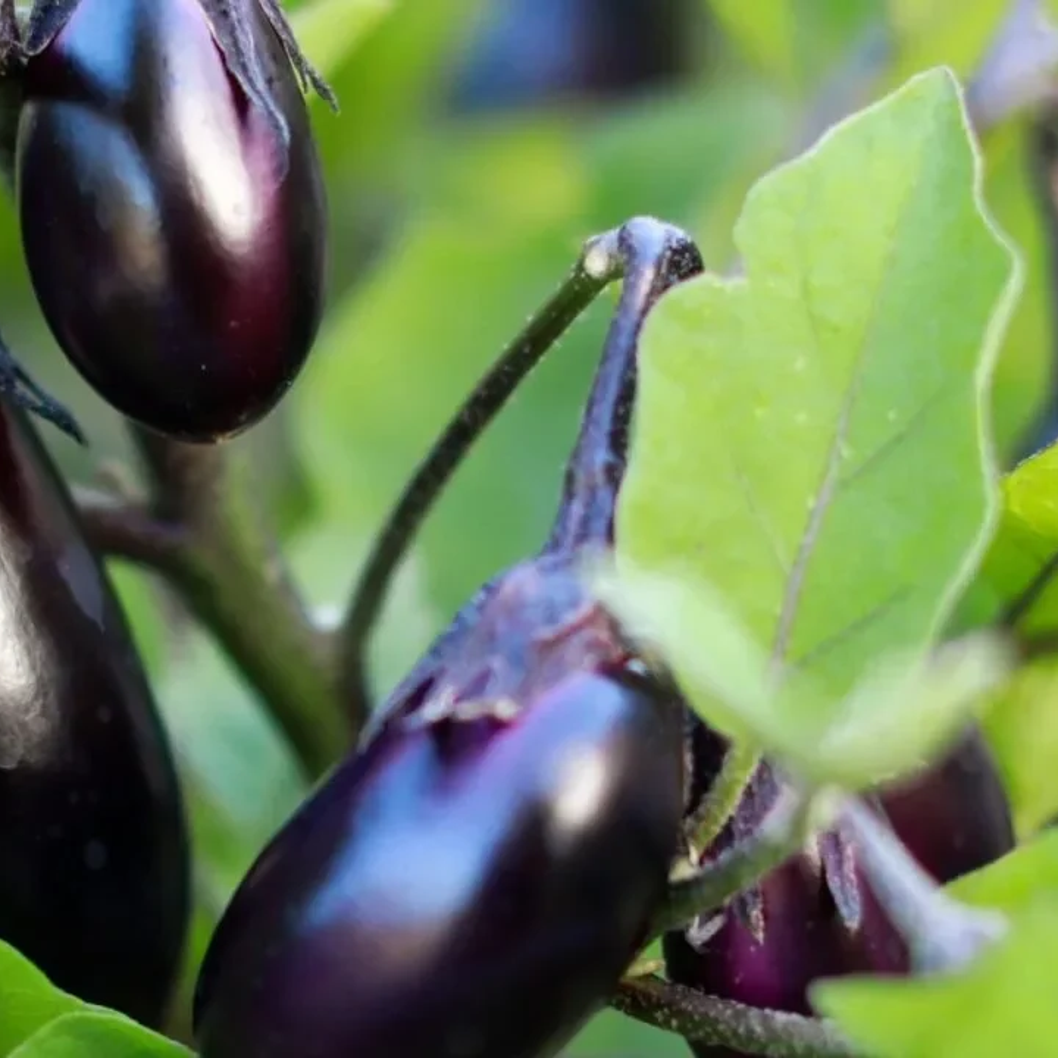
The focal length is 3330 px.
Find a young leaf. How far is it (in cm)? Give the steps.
Location: (828, 416)
Endpoints: (742, 732), (917, 77)
Apparent size = √((917 − 742)² + (732 − 77)²) = 678 px
Real size ≈ 8.5 cm
Depth = focal length × real size ÷ apparent size = 3330 × 8.5 ÷ 678 = 41.7 cm
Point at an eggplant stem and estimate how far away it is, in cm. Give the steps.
Location: (448, 460)
Endpoints: (337, 681), (595, 241)
Apparent size = √((595 − 337)² + (681 − 241)²) = 510 px
Real size ≈ 7.8 cm
Depth = focal length × real size ÷ apparent size = 3330 × 7.8 ÷ 510 = 50.9 cm
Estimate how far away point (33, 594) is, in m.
0.462
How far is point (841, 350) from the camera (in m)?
0.420
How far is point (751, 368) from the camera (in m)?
0.421
